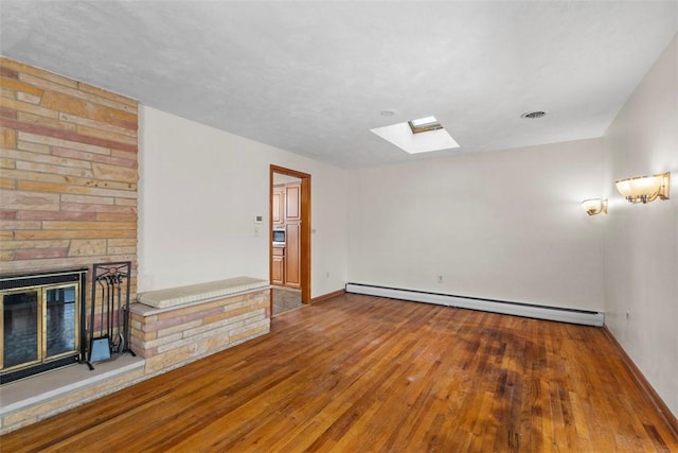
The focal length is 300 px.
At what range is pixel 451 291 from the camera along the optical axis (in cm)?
512

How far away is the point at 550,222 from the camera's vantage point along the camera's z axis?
436cm

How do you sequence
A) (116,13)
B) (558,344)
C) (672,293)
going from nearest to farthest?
(116,13), (672,293), (558,344)

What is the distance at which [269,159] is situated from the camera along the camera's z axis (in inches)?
175

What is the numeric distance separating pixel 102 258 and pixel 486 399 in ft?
11.3

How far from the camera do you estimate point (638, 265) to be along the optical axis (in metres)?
2.66

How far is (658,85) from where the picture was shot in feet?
7.18

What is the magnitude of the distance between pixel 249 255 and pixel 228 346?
4.14 feet

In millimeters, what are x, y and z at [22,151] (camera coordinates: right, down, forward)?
(-2417, -575, 2309)

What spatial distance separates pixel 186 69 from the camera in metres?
2.33

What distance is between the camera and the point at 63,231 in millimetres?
2504

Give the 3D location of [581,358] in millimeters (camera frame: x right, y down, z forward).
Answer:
(2432, 1320, 3035)

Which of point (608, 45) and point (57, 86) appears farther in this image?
point (57, 86)

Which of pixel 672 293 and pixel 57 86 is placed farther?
pixel 57 86

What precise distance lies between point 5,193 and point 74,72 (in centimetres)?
106

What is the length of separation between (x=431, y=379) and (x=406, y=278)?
3.04 m

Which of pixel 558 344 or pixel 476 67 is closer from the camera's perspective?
pixel 476 67

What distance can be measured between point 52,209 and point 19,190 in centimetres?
23

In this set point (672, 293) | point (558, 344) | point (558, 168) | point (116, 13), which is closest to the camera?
point (116, 13)

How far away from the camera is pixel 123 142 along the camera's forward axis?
287cm

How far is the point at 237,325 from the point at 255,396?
114 cm

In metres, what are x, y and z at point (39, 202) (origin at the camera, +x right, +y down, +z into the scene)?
(-2.37, -0.19, 2.39)

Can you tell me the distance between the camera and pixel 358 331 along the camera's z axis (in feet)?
12.4
